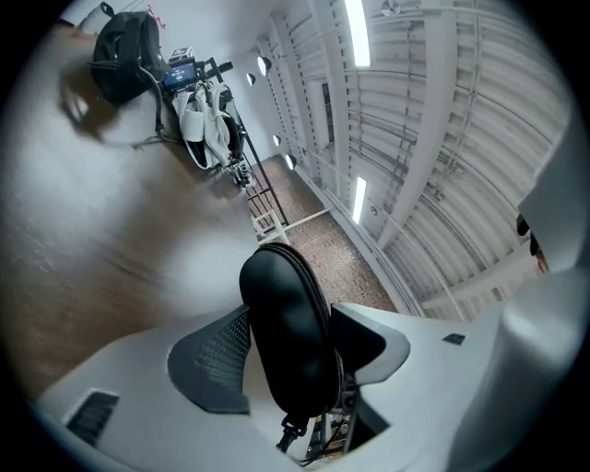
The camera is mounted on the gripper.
Query: Estimate how far from the lens the spot at <402, 197> is.
Result: 170 cm.
Query: Estimate the true distance between the spot at <312, 236> and the spot at <378, 170>.
Result: 238 cm.
Query: the spot at <307, 121> further from lens than the spot at <310, 147>
(Y/N)
Result: N.
Query: the spot at <312, 236> or the spot at <378, 170> nearer to camera
Result: The spot at <378, 170>.
Query: Let me know the depth of the spot at <382, 188>.
Result: 241 cm.
Query: Depth to the spot at <396, 243>, please.
Result: 263 cm.
